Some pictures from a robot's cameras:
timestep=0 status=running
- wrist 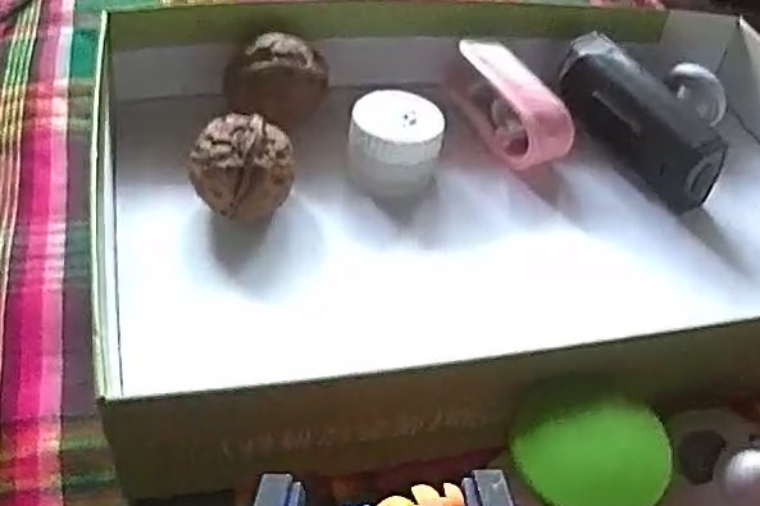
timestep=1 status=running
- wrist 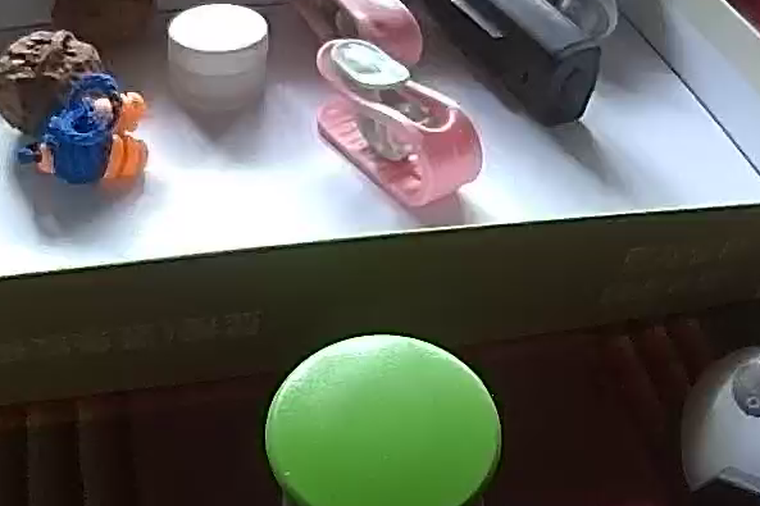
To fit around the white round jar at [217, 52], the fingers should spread 2.6 centimeters.
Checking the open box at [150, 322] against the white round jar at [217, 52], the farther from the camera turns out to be the white round jar.
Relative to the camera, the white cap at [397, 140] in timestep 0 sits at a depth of 21.7 centimeters.
